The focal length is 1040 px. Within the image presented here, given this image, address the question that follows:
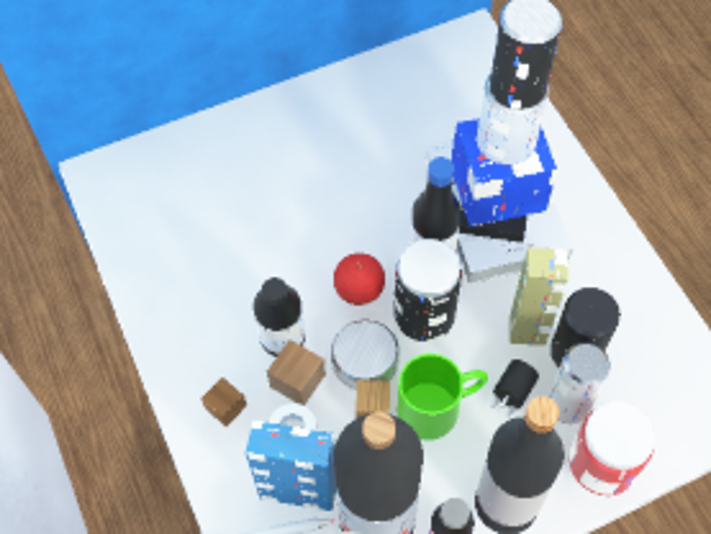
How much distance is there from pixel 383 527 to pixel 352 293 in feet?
1.08

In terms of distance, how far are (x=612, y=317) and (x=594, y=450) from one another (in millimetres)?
161

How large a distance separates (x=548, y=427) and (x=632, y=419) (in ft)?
0.79

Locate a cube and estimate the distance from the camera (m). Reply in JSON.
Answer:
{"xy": [296, 373], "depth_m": 1.257}

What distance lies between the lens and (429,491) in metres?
1.24

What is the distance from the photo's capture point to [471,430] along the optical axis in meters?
1.27

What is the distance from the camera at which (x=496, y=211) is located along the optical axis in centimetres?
133.0

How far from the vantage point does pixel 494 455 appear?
105.8 centimetres

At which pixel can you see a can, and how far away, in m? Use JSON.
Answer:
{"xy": [578, 381], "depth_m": 1.160}

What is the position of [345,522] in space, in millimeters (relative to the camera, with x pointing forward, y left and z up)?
(1133, 10, -277)

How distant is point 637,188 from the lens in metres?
2.36

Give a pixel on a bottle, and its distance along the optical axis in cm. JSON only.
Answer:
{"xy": [519, 468], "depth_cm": 103.3}

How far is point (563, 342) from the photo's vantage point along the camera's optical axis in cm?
125.1

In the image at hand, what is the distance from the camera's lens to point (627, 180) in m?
2.37

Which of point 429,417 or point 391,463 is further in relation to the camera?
point 429,417

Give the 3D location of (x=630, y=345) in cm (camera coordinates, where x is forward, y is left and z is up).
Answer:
(132.3, -35.3, -10.1)

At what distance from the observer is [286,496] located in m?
1.21

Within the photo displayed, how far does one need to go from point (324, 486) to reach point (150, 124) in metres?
0.62

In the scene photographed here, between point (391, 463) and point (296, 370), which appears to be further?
point (296, 370)
